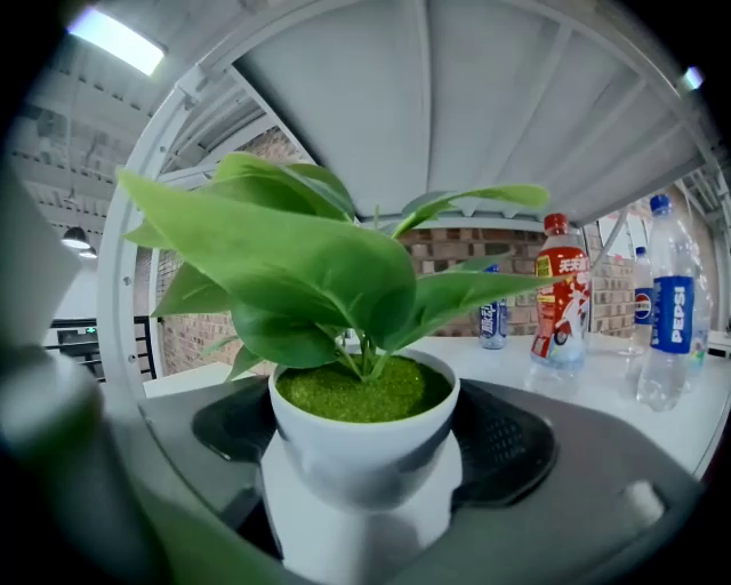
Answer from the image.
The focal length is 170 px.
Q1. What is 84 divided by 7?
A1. 12

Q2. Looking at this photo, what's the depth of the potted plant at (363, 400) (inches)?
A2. about 2.4 inches

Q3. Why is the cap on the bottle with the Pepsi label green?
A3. It isn't green; it's blue.

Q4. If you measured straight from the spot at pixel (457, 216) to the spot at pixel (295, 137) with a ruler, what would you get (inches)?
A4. about 20.4 inches

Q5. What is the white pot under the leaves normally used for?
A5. It is used to hold a plant, either real or artificial.

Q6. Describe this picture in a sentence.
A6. A gripper holds a leafy green plant in a white pot near a white surface with several plastic bottles, with brick walls behind.

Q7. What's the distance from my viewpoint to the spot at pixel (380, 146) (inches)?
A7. about 10.6 inches

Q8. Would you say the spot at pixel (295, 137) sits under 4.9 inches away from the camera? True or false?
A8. false

